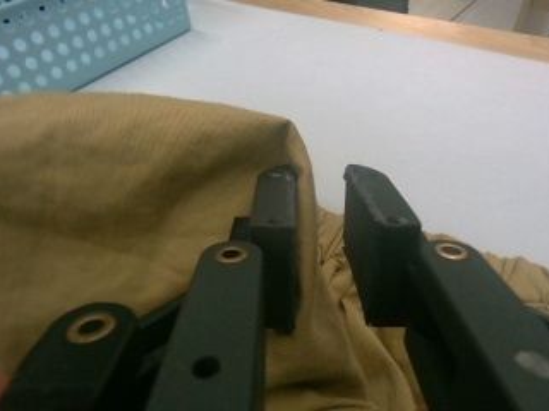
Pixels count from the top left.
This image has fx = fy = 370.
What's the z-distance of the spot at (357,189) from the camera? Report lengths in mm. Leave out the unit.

96

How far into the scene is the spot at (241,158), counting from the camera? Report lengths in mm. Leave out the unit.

122

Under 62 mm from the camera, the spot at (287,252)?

No.

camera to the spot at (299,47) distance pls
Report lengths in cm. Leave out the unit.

37.7

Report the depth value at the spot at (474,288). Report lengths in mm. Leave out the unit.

62

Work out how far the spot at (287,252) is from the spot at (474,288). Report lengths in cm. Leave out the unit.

3.6

